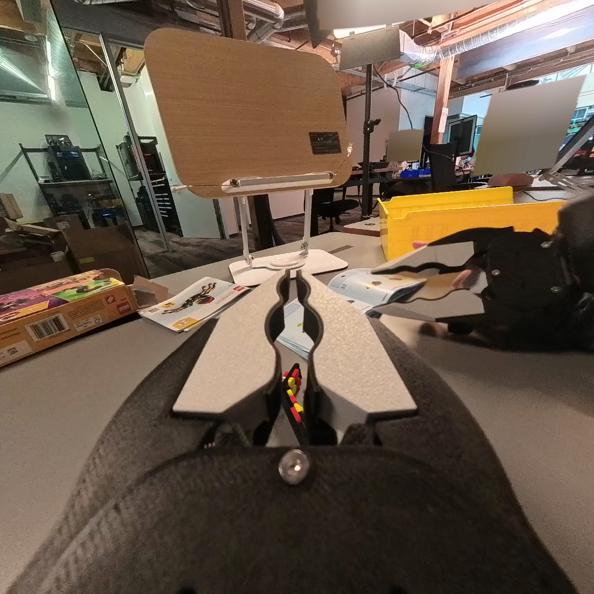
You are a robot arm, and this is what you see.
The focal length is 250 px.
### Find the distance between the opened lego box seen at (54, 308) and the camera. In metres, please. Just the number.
0.296

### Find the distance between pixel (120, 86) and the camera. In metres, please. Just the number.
2.928

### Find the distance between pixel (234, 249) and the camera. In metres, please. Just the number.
3.500

